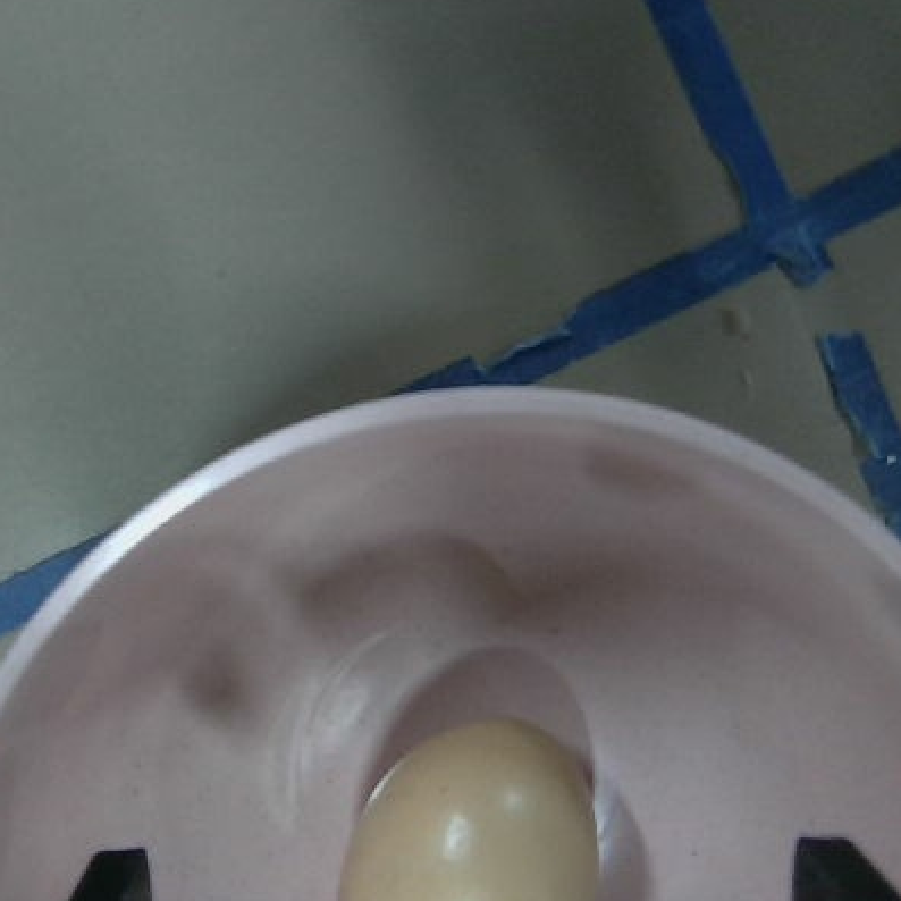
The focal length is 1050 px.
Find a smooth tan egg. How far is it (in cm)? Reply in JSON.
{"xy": [468, 859], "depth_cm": 17.0}
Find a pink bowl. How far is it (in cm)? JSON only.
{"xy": [175, 607], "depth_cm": 16.3}
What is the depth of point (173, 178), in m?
0.19
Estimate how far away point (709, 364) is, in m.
0.20
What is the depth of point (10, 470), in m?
0.20
